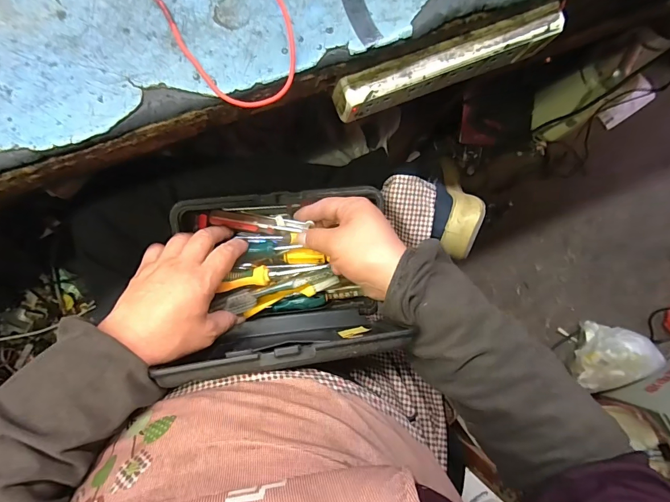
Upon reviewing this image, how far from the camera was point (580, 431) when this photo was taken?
0.31 m

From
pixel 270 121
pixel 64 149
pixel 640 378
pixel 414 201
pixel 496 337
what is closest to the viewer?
pixel 64 149

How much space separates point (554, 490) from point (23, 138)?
0.46 m

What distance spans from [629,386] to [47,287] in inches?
64.21

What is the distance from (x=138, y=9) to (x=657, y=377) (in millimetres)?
1419

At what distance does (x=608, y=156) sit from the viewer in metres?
1.25

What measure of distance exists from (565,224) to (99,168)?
1.27 m

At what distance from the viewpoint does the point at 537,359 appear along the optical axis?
33.1 centimetres

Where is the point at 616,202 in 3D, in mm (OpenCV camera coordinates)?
(897, -156, 1197)

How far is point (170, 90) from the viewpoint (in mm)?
259

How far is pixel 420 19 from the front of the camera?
0.29 metres

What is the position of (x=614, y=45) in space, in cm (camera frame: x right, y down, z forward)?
(70.8, -52.3, 95.0)

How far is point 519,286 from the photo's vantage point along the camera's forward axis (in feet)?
3.80

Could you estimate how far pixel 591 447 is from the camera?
0.30 m

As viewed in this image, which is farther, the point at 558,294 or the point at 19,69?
the point at 558,294

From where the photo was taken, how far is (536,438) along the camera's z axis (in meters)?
0.30

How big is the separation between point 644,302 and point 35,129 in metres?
1.52

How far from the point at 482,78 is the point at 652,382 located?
1001mm

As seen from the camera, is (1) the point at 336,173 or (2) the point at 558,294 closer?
(1) the point at 336,173

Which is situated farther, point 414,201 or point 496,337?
point 414,201

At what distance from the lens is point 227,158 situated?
776mm

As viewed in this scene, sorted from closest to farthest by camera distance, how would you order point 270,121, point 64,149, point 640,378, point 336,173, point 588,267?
point 64,149 → point 336,173 → point 270,121 → point 640,378 → point 588,267

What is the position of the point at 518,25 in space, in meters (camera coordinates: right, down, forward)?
(0.161, -0.199, 0.328)
